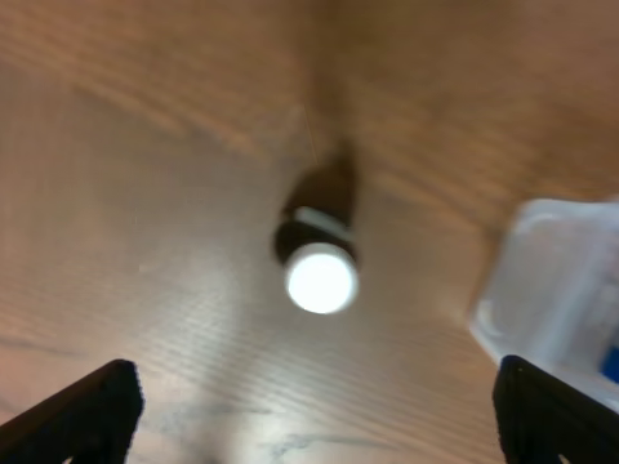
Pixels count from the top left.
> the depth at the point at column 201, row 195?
29.2 centimetres
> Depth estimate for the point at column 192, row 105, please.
28.0 centimetres
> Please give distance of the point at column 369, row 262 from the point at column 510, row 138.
13.1 centimetres
